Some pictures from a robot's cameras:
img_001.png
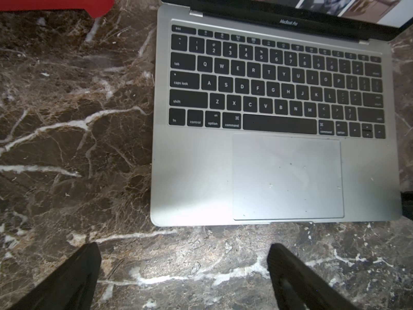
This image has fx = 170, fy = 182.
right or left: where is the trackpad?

right

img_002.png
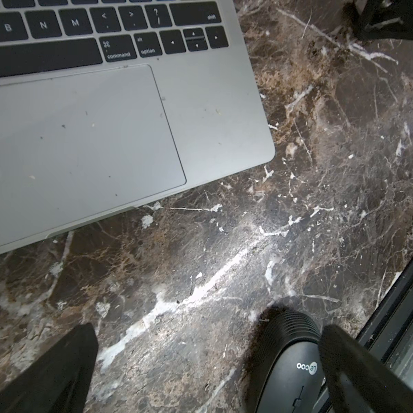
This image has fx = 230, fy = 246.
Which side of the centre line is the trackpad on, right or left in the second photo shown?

left

